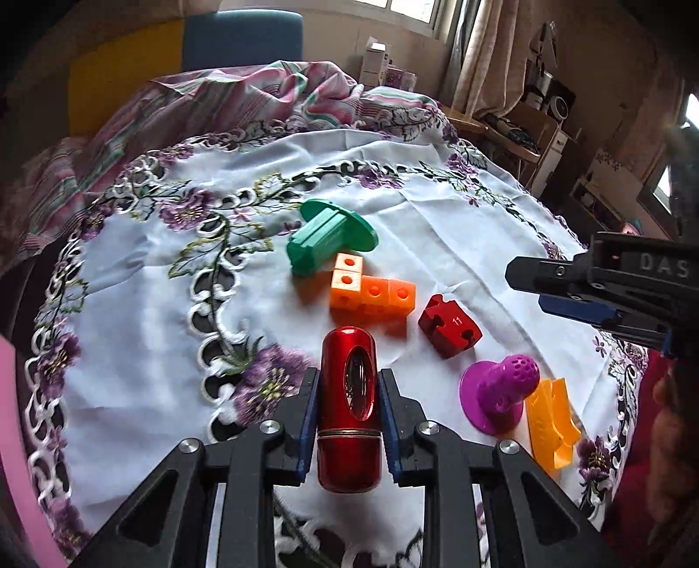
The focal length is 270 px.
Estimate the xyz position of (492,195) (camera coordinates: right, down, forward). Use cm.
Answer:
(24.3, -18.4, 37.5)

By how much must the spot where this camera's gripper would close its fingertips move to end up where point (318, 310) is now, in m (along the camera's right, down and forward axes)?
(-0.020, -0.031, 0.060)

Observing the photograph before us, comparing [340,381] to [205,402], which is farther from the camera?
[205,402]

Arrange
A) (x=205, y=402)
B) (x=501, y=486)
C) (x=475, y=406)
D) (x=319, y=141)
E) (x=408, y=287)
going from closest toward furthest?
1. (x=501, y=486)
2. (x=205, y=402)
3. (x=475, y=406)
4. (x=408, y=287)
5. (x=319, y=141)

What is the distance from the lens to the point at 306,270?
20.2cm

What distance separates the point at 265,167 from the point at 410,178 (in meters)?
0.198

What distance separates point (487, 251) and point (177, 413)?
1.053 feet

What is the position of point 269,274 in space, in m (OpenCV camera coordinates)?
(-0.061, -0.024, 0.202)

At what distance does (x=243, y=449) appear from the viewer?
2.46 inches

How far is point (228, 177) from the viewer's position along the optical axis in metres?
0.279

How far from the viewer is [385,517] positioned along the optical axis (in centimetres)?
11.0

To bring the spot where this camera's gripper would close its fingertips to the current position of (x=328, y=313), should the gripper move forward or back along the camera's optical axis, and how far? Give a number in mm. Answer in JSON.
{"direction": "forward", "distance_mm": 59}

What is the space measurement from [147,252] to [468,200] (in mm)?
400

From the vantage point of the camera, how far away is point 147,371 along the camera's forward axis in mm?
136

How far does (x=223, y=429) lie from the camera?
0.419 feet

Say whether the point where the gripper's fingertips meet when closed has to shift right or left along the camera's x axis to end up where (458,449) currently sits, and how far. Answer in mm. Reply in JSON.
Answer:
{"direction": "right", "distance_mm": 31}

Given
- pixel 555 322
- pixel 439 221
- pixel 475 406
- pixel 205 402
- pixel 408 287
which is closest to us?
pixel 205 402

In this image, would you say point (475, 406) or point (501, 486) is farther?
point (475, 406)

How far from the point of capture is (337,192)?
283 millimetres

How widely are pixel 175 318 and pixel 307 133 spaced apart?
1.056 feet

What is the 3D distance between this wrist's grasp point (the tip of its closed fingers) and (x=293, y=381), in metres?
0.041

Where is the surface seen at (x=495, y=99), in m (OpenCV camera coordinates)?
(0.837, -1.161, 1.000)

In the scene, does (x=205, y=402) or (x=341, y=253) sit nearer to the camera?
(x=205, y=402)

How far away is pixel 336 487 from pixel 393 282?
5.48 inches

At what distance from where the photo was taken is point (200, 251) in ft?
0.672

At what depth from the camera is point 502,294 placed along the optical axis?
0.231 meters

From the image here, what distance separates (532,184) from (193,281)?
2220 millimetres
